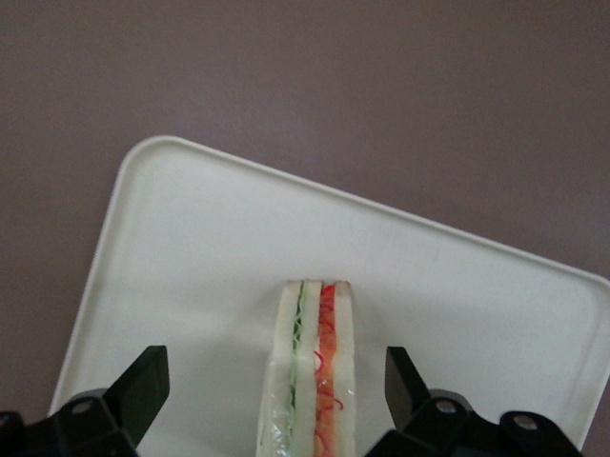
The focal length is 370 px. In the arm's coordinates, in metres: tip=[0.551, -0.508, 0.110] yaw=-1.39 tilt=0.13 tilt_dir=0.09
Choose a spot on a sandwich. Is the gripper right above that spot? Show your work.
Sandwich: at (312, 376)
Going straight down, the gripper lands at: (286, 312)
Gap right in the image: about 0.015 m
Gap up in the image: about -0.024 m
Image right, in the arm's axes = (cos(yaw), sin(yaw)) = (cos(-1.39), sin(-1.39)) = (0.180, -0.984)
Image up, in the arm's axes = (-sin(yaw), cos(yaw)) = (0.984, 0.180)
Move = gap right * image right + gap up * image up = 0.015 * (0.180, -0.984) + (-0.024) * (0.984, 0.180) = (-0.021, -0.019) m
New position = tip + move = (0.551, -0.508) + (-0.021, -0.019) = (0.530, -0.527) m
Distance to move = sqrt((-0.021)^2 + (-0.019)^2) = 0.028 m
Lined up (within 0.02 m)? 0.028 >= 0.02, so no
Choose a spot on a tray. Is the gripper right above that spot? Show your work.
Tray: at (181, 248)
Going straight down, the gripper lands at: (286, 312)
Gap right in the image: about -0.076 m
Gap up in the image: about 0.039 m
Image right, in the arm's axes = (cos(yaw), sin(yaw)) = (cos(-1.39), sin(-1.39)) = (0.180, -0.984)
Image up, in the arm's axes = (-sin(yaw), cos(yaw)) = (0.984, 0.180)
Move = gap right * image right + gap up * image up = -0.076 * (0.180, -0.984) + 0.039 * (0.984, 0.180) = (0.025, 0.082) m
New position = tip + move = (0.551, -0.508) + (0.025, 0.082) = (0.576, -0.426) m
Distance to move = sqrt(0.025^2 + 0.082^2) = 0.086 m
Lined up (within 0.02 m)? 0.086 >= 0.02, so no
